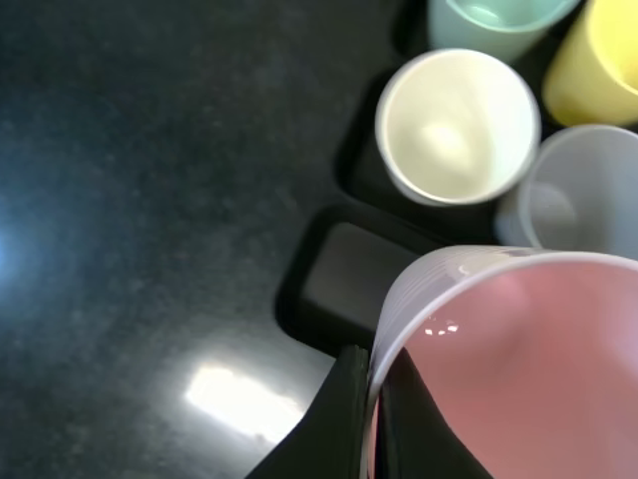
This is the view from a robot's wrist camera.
What's the camera's distance to the white cup seen at x=457, y=127? Around 22.8 centimetres
Need depth of the pink cup seen at x=572, y=373 from the camera. Around 11.3 centimetres
Which one is more in the foreground, point x=489, y=434 or point x=40, y=361? Point x=489, y=434
Not the pixel distance, the real one: how far is the white cup seen at x=457, y=127 from the pink cup seen at x=572, y=373? Around 15.1 centimetres
